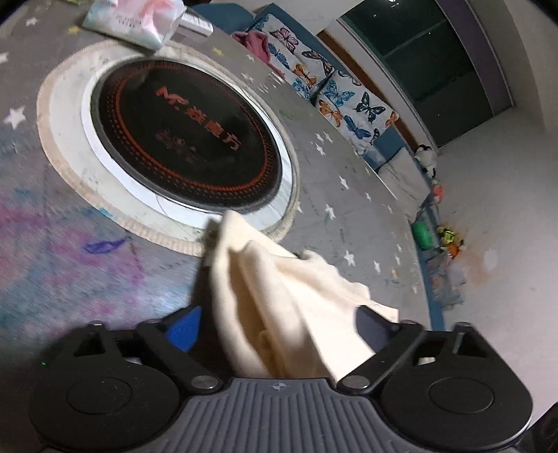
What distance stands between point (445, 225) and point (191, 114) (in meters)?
2.705

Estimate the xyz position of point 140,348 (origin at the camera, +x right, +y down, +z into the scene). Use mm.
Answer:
(-50, 37, 77)

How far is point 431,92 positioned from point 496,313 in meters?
2.390

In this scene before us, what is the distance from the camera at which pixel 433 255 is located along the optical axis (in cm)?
199.6

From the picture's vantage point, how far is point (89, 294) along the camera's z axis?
11.2 centimetres

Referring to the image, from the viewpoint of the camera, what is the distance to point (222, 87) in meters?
0.303

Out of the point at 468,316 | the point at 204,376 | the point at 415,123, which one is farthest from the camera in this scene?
the point at 415,123

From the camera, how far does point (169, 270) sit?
0.517ft

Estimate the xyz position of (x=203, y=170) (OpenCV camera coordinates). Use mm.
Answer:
(-70, -67, 221)

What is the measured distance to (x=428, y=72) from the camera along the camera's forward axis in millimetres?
2003

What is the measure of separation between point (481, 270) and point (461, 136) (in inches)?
72.27

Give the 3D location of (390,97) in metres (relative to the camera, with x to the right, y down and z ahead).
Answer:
(1.093, -1.473, 2.097)

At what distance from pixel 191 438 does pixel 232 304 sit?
117 millimetres

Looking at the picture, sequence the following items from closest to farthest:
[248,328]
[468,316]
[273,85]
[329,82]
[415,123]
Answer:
[248,328] < [273,85] < [329,82] < [468,316] < [415,123]

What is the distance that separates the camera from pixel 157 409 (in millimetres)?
46

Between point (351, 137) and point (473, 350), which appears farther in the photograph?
point (351, 137)

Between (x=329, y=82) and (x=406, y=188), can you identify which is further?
(x=406, y=188)

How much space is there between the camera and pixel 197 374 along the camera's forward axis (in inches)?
2.45

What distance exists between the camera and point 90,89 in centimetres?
15.3

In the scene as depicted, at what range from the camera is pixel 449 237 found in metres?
2.086

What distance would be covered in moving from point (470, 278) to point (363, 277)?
2.178 metres

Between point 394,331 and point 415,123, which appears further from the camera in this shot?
point 415,123

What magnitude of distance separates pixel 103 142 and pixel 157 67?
151mm
